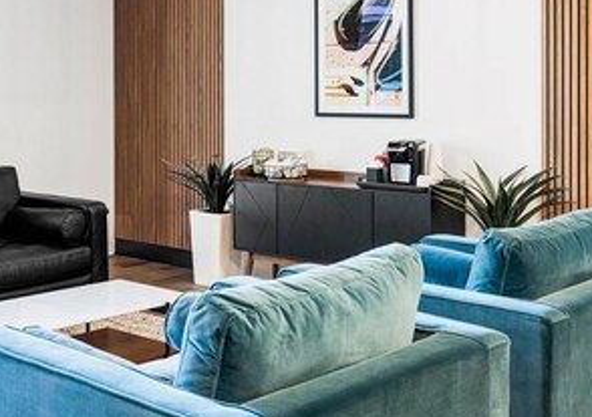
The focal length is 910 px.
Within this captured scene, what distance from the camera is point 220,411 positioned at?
1739 millimetres

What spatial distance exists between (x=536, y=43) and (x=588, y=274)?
214 cm

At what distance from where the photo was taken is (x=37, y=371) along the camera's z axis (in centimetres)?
199

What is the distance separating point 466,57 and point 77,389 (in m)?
3.76

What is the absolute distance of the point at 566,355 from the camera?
8.88 ft

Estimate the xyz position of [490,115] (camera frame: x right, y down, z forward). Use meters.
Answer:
(1.04, -0.51, 5.13)

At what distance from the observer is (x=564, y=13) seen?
15.8 feet

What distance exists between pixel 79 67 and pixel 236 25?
1310 millimetres

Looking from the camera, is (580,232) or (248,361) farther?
(580,232)

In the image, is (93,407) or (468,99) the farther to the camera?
(468,99)

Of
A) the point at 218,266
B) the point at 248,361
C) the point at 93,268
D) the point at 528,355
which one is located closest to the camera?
the point at 248,361

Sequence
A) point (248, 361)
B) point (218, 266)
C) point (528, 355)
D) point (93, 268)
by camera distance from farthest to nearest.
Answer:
point (218, 266)
point (93, 268)
point (528, 355)
point (248, 361)

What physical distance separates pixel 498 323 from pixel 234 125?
12.3ft

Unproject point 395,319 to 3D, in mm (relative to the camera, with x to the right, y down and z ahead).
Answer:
(223, 252, 2192)

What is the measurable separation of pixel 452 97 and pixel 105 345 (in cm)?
261

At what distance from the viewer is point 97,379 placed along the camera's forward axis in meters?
1.89

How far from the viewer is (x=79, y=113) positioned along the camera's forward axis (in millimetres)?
6642

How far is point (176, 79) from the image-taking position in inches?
256

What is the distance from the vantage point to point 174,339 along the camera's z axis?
219 cm

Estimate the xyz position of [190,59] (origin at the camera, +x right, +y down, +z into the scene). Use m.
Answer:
(-0.75, -1.06, 6.39)

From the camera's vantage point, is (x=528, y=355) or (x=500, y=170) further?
(x=500, y=170)

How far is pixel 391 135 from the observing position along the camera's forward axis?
551 cm

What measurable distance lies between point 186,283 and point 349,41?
1.92 m
